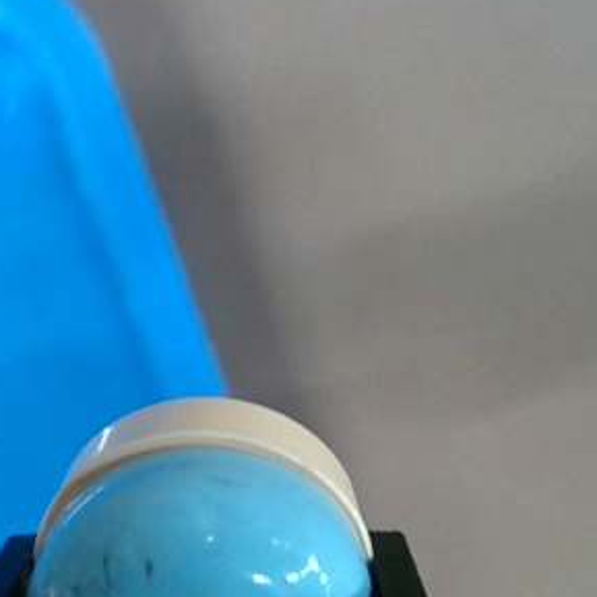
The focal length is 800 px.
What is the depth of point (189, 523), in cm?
12.2
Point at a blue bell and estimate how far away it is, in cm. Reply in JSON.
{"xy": [197, 593], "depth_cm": 11.8}
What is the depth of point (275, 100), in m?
0.225
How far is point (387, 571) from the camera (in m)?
0.137
